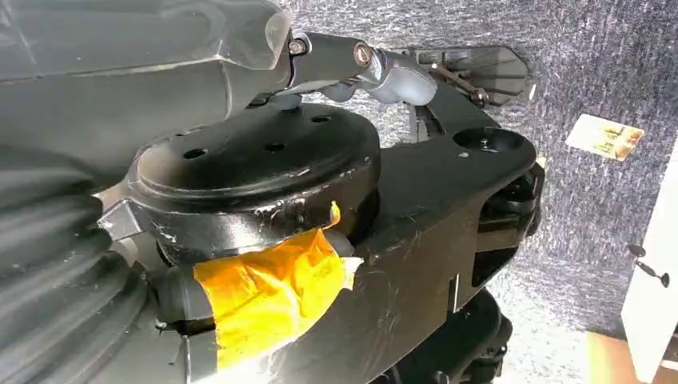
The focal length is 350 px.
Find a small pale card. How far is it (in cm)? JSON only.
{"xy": [601, 136], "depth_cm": 57.3}
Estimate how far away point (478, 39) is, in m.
0.56
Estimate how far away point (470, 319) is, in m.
0.34
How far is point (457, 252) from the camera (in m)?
0.21
